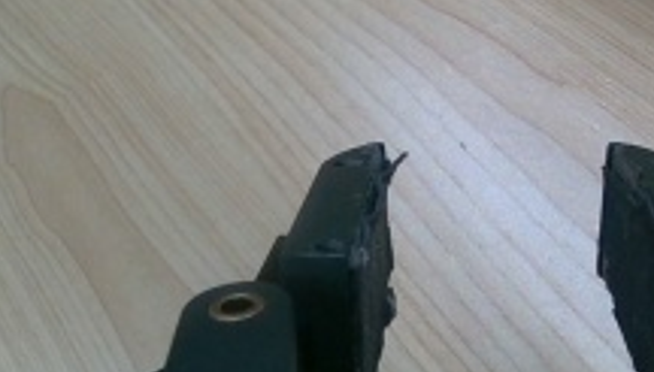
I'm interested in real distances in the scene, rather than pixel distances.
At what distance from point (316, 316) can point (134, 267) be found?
0.456 feet

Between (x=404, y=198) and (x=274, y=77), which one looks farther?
(x=274, y=77)

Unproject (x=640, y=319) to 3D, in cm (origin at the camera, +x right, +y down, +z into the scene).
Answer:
(4.2, 1.8, 8.3)

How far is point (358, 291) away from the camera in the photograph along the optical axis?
0.248ft

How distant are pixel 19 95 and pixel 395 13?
0.448ft

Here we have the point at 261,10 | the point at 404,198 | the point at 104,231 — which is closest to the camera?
the point at 404,198

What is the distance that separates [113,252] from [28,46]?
10.1 centimetres

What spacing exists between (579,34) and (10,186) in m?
0.188

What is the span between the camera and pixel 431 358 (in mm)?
162

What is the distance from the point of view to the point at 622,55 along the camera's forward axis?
0.179m

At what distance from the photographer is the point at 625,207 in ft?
0.286

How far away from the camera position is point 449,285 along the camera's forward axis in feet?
0.553

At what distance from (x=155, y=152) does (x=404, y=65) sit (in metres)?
0.083

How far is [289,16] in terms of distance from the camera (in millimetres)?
228

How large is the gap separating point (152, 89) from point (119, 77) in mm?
16

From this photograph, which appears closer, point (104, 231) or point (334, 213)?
point (334, 213)

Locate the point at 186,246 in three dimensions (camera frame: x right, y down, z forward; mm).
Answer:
(-39, 17, 201)

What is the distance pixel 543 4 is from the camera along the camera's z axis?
19.6cm

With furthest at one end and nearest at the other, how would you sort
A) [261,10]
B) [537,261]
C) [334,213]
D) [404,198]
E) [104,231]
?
1. [261,10]
2. [104,231]
3. [404,198]
4. [537,261]
5. [334,213]

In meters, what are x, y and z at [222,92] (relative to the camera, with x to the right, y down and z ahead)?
(-0.033, -0.031, 0.223)

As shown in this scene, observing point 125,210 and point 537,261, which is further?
point 125,210

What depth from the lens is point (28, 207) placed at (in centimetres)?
22.8

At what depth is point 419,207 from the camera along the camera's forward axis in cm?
18.1
